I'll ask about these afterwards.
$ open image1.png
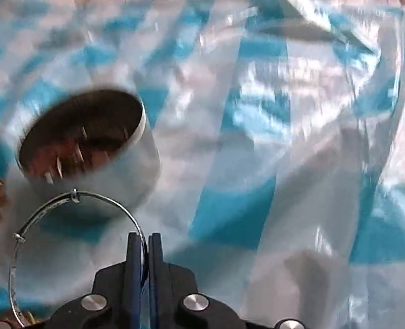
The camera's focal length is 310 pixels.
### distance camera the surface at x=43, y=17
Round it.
Approximately 19 inches.

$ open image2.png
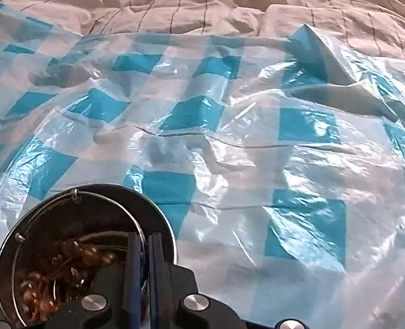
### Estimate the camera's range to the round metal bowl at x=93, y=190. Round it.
Approximately 7 inches.

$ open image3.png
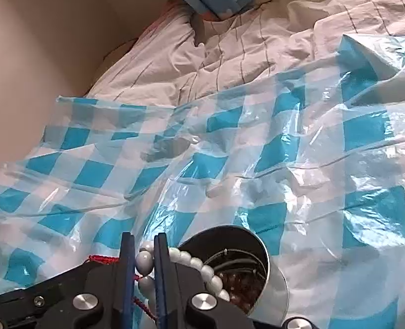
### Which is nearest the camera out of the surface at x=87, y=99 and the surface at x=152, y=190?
The surface at x=152, y=190.

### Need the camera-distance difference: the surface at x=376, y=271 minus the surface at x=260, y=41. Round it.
Approximately -18 inches.

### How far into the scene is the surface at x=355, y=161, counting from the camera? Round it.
Approximately 11 inches.

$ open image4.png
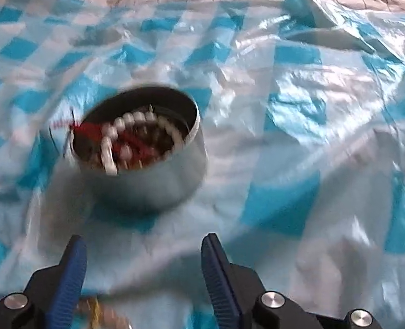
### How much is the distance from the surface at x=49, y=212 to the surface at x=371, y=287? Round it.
Approximately 9 inches.

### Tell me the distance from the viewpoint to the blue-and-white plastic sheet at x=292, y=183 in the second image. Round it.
Approximately 9 inches.

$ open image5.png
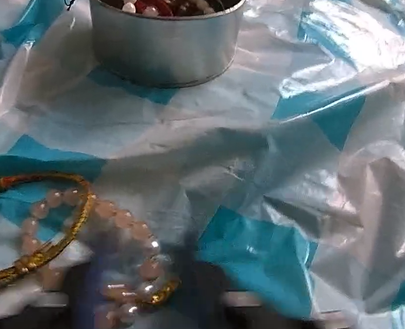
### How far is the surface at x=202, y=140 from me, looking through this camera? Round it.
Approximately 5 inches.

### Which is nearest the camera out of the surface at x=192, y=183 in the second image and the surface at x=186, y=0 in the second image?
The surface at x=192, y=183 in the second image.

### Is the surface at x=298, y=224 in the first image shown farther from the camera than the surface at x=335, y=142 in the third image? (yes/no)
No.

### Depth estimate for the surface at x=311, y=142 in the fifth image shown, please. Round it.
Approximately 6 inches.

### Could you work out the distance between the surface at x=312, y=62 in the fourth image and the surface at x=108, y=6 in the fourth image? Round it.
Approximately 18 inches.

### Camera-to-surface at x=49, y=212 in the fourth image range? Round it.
Approximately 9 inches.

